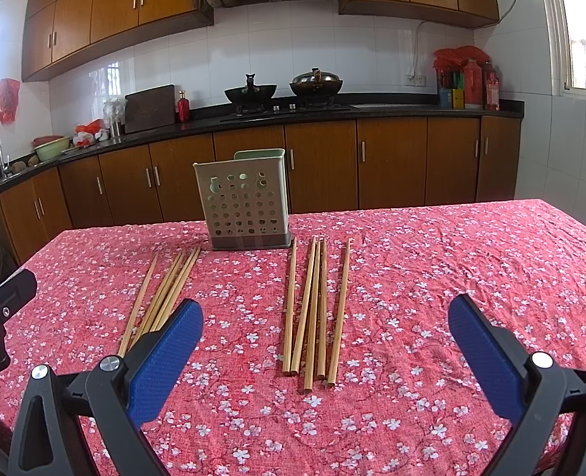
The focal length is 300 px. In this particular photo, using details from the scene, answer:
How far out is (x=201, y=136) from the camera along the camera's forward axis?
142.2 centimetres

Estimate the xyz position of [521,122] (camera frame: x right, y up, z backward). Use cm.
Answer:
(147.8, 73.6, -139.7)

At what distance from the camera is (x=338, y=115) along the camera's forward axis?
1.402 m

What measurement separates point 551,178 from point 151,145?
232.4 centimetres

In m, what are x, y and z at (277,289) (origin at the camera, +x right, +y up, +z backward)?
(-0.020, -0.063, -0.362)

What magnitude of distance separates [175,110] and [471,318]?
2150 mm

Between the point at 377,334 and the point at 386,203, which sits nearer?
the point at 377,334

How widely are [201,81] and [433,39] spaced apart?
1.734 metres

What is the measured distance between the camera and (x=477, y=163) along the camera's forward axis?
151.7 centimetres

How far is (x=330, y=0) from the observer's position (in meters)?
1.549

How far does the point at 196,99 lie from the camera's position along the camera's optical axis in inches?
72.10

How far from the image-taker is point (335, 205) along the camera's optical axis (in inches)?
63.86

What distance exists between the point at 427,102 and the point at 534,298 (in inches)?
81.12

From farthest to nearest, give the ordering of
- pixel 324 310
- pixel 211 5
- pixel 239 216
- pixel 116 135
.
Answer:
pixel 116 135, pixel 211 5, pixel 239 216, pixel 324 310

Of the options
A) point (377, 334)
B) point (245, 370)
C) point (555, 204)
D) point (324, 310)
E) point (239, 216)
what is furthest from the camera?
point (555, 204)

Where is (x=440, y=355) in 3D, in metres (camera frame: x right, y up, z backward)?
(0.132, -0.112, -0.233)

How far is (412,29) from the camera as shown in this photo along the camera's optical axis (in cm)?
163.1

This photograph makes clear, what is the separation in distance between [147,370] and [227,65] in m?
2.099

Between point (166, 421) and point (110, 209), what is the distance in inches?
68.71

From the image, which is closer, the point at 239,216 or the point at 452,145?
the point at 239,216

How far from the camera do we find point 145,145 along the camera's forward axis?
4.668 feet

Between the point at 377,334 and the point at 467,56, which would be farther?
the point at 467,56

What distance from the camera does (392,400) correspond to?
20.5cm
